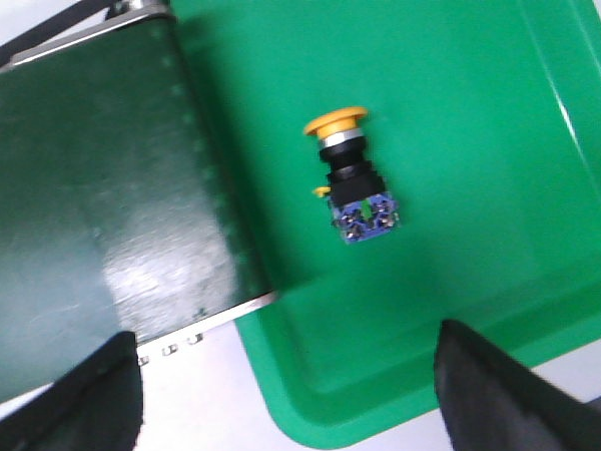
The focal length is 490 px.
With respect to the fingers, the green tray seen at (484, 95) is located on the right.
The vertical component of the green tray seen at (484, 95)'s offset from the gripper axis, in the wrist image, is 3.9 cm up.
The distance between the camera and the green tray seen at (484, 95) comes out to 31.8 cm.
